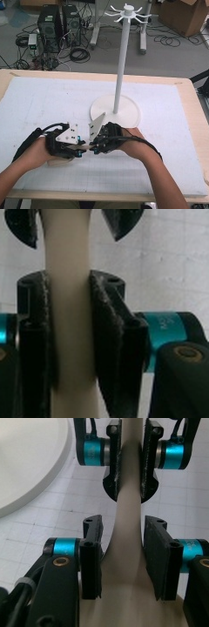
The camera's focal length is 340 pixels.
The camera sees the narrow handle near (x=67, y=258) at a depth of 0.092 m.
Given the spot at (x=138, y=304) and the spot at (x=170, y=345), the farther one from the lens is the spot at (x=138, y=304).
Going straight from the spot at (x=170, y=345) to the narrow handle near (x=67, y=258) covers 0.037 m.
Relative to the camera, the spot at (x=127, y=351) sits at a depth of 0.072 m.
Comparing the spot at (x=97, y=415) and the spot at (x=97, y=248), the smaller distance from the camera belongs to the spot at (x=97, y=415).
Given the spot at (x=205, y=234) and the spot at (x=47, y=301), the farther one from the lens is the spot at (x=205, y=234).
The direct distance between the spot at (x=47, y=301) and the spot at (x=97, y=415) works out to 0.030 m.
